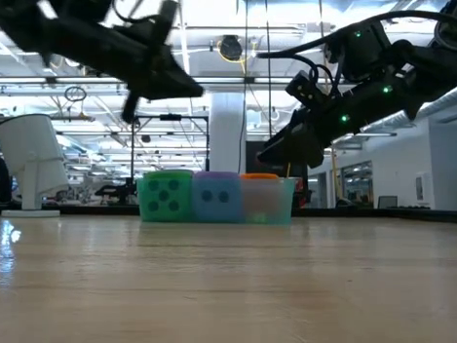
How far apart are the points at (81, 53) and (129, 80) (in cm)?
6.6
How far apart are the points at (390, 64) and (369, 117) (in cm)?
8.1
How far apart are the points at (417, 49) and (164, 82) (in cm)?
31.5
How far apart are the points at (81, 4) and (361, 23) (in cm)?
36.7
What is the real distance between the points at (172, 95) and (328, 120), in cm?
21.9
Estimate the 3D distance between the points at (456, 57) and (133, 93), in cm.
41.3
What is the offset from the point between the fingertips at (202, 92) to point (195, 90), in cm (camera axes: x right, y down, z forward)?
-1.0, 0.0, -1.3
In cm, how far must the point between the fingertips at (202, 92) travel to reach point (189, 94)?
2.1
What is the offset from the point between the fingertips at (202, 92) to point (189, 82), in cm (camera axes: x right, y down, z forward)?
-1.8, -0.9, -1.7
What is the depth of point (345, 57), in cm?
43.4
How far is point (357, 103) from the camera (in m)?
0.421
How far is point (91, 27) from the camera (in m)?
0.394
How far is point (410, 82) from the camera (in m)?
0.417
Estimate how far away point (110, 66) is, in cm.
40.9
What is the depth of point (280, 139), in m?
0.456
